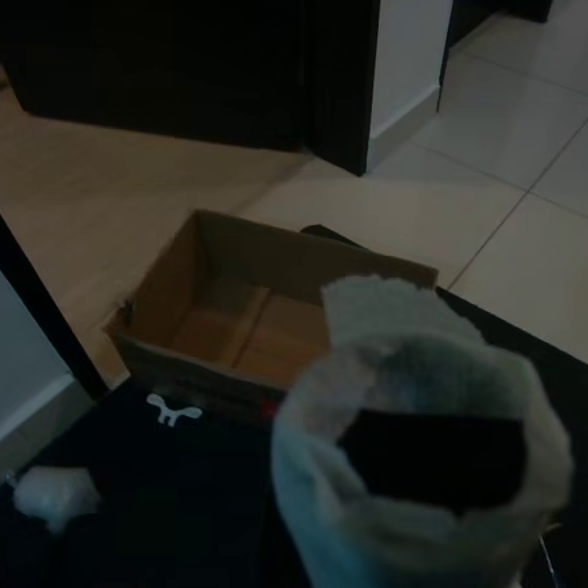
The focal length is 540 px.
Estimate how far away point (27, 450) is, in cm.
80.6
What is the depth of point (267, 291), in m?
1.069
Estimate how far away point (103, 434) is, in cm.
85.0
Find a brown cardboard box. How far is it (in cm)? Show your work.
Position in the image: (222, 326)
Edges: (240, 417), (291, 232)
Size in the image = √((291 − 240)² + (417 − 232)²) = 192 px
Physical size ≈ 32.6 cm
Depth = focal length × physical size ÷ size in the image = 540 × 32.6 ÷ 192 = 91.7 cm
